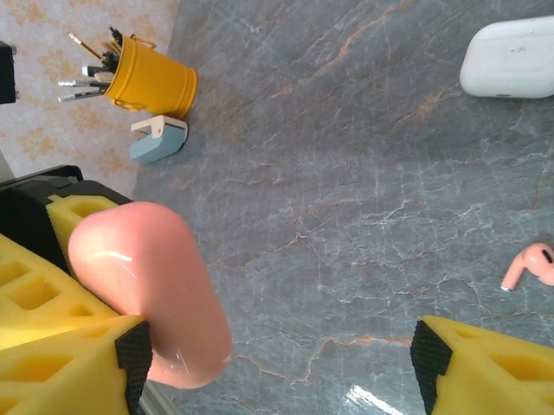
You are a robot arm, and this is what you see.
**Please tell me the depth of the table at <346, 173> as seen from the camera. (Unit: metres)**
0.289 m

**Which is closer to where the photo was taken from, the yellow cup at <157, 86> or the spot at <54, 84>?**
The yellow cup at <157, 86>

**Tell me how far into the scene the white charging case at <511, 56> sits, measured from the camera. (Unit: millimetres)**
194 mm

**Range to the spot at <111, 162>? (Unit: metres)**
0.681 m

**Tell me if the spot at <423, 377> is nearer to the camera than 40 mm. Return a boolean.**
False

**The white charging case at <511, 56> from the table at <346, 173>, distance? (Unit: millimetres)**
136 mm

